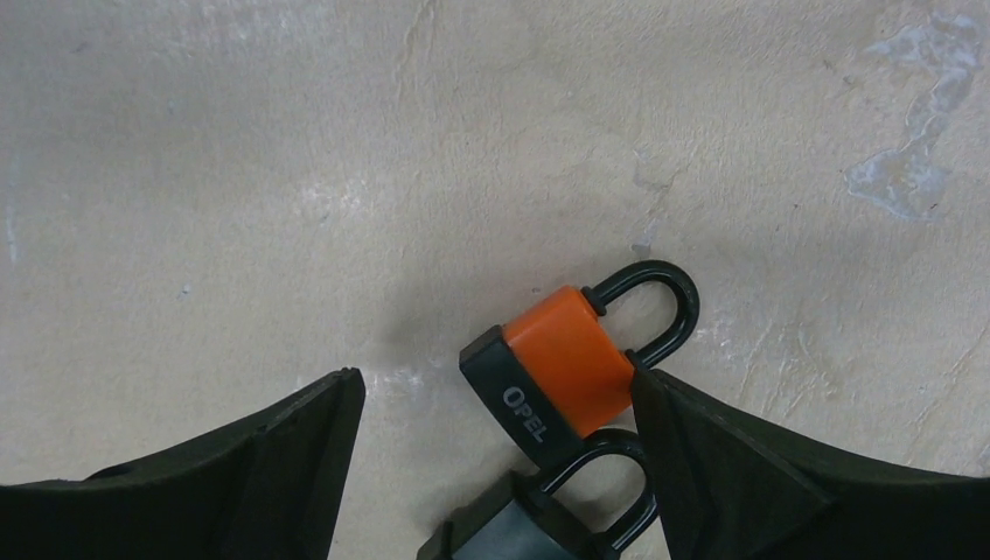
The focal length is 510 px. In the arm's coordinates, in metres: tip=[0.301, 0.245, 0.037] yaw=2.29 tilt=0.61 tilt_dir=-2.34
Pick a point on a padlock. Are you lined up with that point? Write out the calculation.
Padlock: pixel (548, 372)
Going straight down, the gripper lands at: (497, 376)
Error right in the picture ≈ 0.015 m
Error up in the picture ≈ 0.000 m
Picture right, in the arm's axes = (cos(yaw), sin(yaw)) = (cos(2.29), sin(2.29)) = (-0.659, 0.752)
Picture up, in the arm's axes = (-sin(yaw), cos(yaw)) = (-0.752, -0.659)
Move = error right × picture right + error up × picture up = 0.015 × (-0.659, 0.752) + 0.000 × (-0.752, -0.659) = (-0.010, 0.011) m
Goal = tip + move = (0.301, 0.245) + (-0.010, 0.011) = (0.291, 0.256) m
Distance to move = √((-0.010)² + 0.011²) = 0.015 m
Lined up (within 0.02 m)? 0.015 < 0.02, so yes
